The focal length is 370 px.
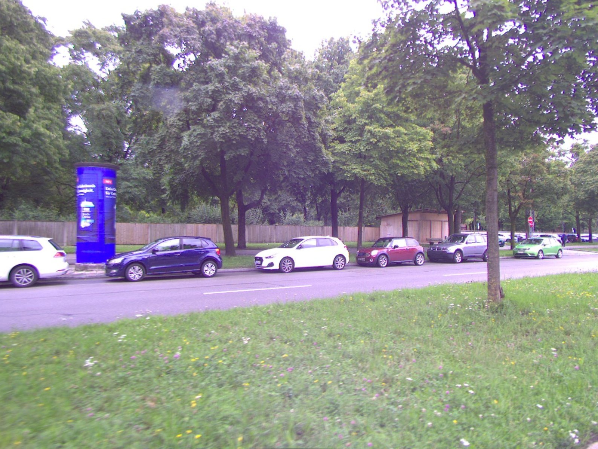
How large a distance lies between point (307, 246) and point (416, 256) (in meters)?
6.53

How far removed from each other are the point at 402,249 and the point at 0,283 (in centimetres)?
1587

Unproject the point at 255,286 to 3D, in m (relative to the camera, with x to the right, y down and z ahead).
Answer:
(-1.14, 1.57, 9.75)

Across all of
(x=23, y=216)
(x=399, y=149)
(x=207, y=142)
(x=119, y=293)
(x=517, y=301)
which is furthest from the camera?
(x=23, y=216)

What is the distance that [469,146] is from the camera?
698 centimetres

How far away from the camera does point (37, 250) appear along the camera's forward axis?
10897 millimetres

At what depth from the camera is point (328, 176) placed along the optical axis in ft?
81.0

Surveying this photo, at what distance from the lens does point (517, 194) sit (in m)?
29.5

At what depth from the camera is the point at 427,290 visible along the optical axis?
7.48 meters

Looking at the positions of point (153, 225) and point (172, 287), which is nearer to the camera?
point (172, 287)

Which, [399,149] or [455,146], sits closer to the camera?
[455,146]

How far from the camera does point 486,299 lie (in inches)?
228

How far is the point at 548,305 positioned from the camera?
19.6ft

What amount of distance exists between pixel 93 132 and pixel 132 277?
2428 cm

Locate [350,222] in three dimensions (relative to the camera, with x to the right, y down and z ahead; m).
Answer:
(6.20, -0.23, 44.46)

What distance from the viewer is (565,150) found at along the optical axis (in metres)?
48.9

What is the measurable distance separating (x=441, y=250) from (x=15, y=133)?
20.8 m

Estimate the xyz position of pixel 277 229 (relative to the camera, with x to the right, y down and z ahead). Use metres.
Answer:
(-2.28, 0.46, 38.92)

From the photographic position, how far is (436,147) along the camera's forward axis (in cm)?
763

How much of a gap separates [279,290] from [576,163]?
41.8m

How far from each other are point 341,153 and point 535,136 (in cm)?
1250

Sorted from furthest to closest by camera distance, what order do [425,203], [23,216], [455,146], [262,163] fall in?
[425,203] > [23,216] > [262,163] > [455,146]

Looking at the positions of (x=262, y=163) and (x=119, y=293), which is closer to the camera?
(x=119, y=293)
